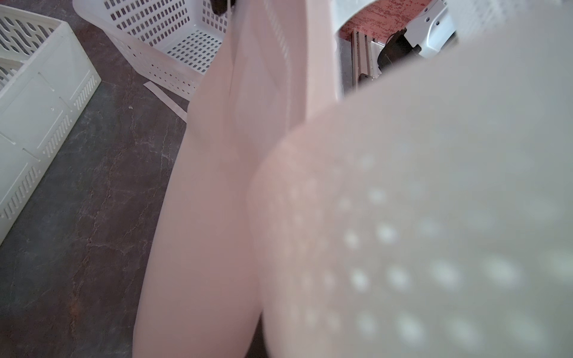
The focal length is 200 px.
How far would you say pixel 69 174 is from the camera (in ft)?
0.894

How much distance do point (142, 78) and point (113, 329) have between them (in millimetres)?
367

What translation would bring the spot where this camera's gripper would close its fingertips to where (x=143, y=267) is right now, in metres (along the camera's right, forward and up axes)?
(-0.177, 0.156, -0.055)

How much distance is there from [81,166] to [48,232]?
0.087m

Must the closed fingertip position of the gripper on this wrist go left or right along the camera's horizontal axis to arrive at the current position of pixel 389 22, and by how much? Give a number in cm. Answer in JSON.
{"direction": "right", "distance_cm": 33.0}

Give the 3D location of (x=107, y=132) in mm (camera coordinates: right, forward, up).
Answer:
(-274, 310, 65)

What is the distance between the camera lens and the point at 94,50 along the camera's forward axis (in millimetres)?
366

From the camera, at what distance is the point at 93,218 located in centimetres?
25.9

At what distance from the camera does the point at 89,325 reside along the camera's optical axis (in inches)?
8.56

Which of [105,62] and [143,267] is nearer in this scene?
[143,267]

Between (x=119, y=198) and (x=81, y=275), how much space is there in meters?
0.091

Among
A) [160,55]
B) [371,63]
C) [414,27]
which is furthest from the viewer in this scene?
[371,63]

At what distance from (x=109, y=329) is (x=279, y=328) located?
0.902 feet

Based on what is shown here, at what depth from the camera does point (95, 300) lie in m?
0.227

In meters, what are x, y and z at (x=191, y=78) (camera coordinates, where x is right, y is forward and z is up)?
(-0.125, 0.271, 0.125)

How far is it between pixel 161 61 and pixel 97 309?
0.951 feet

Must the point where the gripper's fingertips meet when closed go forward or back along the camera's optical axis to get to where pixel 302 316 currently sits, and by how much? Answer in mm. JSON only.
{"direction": "back", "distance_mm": 40}

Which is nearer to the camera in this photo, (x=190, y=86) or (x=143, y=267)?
(x=143, y=267)

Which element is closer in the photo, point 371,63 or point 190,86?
point 190,86

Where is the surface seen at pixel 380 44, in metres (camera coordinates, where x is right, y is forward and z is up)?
(0.315, 0.660, 0.410)

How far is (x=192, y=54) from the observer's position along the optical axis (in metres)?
0.418

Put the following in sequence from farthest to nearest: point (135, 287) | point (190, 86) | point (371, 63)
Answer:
1. point (371, 63)
2. point (190, 86)
3. point (135, 287)

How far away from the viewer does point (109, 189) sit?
27.8 centimetres

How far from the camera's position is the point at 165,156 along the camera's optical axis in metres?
0.319

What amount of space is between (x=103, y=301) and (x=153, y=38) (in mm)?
411

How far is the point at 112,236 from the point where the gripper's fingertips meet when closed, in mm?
274

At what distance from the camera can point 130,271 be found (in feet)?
0.809
